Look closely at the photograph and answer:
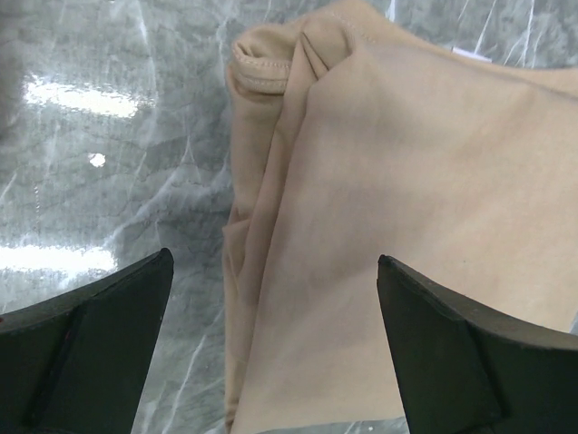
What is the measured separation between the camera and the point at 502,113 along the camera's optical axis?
0.632 ft

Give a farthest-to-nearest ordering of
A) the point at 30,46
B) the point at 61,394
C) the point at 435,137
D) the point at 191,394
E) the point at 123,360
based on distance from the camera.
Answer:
the point at 191,394 → the point at 435,137 → the point at 30,46 → the point at 123,360 → the point at 61,394

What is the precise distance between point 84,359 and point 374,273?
14.3 cm

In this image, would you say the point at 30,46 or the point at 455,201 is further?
the point at 455,201

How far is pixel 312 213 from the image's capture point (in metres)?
0.17

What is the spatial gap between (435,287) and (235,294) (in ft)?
0.35

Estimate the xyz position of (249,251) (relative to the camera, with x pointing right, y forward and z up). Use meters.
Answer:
(-0.019, 0.173, -0.017)

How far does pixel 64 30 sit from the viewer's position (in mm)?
149

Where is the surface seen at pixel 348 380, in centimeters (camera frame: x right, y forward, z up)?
(3.5, 20.3, -9.4)

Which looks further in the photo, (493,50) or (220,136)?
(493,50)

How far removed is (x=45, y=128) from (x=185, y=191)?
0.215 feet

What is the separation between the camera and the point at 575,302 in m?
0.24

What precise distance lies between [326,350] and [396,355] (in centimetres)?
7.7

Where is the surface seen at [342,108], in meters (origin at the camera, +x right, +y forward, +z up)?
(0.024, 0.160, 0.049)

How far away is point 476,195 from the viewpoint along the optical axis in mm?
203

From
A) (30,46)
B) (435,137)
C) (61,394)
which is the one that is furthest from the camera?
(435,137)

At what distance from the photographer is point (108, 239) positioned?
174mm

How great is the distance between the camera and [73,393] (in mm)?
82

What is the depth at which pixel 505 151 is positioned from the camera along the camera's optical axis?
0.658ft

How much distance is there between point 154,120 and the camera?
16.7cm

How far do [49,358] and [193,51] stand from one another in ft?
0.46

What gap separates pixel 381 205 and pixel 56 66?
0.532 feet
